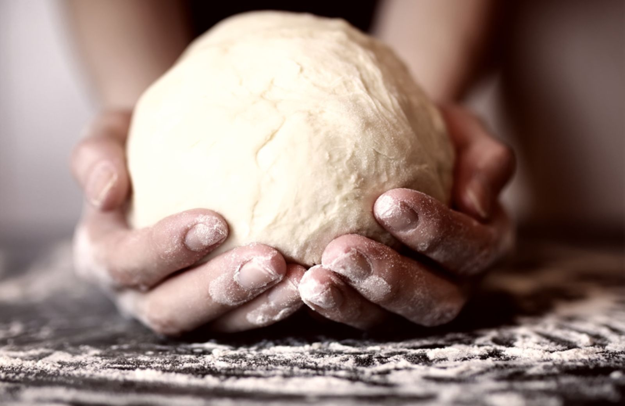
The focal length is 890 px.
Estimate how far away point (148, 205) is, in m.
0.419
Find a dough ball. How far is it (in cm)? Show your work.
Position in the image: (285, 134)
Edge pixels: (130, 139), (442, 129)
Size in the image = √((442 - 130)² + (139 - 129)²) = 312 px
Actual size ≈ 14.2 cm
Distance from the camera = focal length · actual size / size in the image = 890 · 14.2 / 312 = 40.5 cm
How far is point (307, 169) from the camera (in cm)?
38.8
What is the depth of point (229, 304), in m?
0.395
